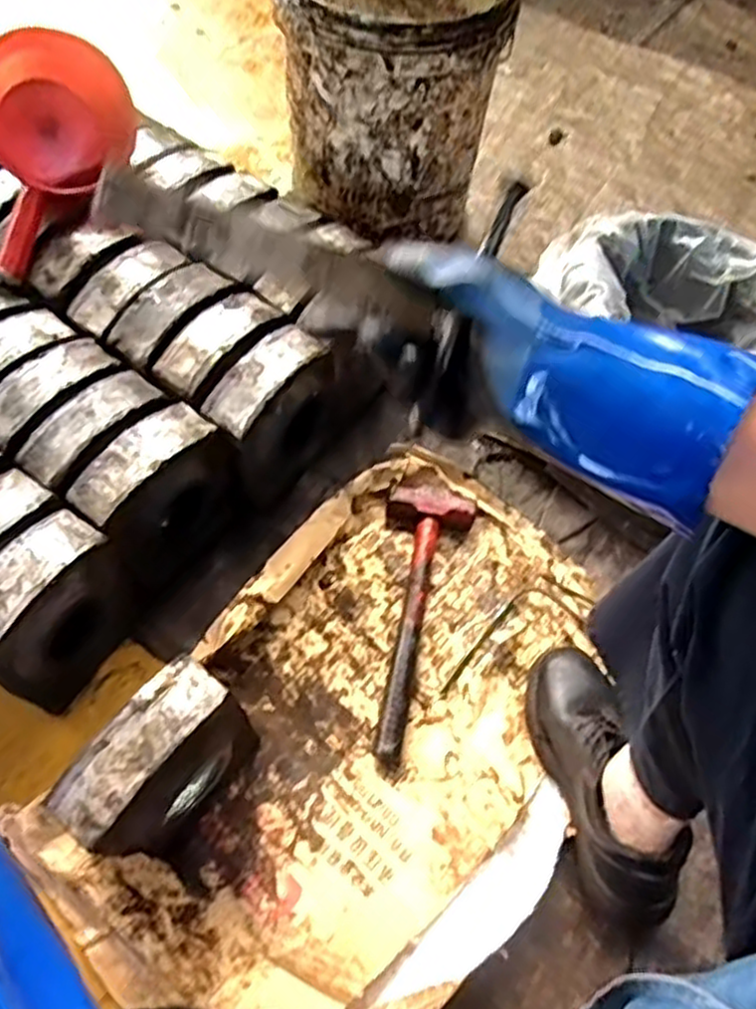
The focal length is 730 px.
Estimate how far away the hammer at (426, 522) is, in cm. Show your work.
Opposite edges: (461, 495), (379, 767)
Real size parallel to the image plane ≈ 31.6 cm
Apparent size = √((461 − 379)² + (767 − 495)²) = 284 px
Depth = focal length × real size ÷ apparent size = 730 × 31.6 ÷ 284 = 81.2 cm
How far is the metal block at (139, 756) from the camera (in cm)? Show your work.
Opposite edges: (229, 691), (80, 844)
Real size parallel to the image plane ≈ 19.0 cm
Apparent size = √((229 − 80)² + (844 − 691)²) = 214 px
Depth = focal length × real size ÷ apparent size = 730 × 19.0 ÷ 214 = 64.8 cm
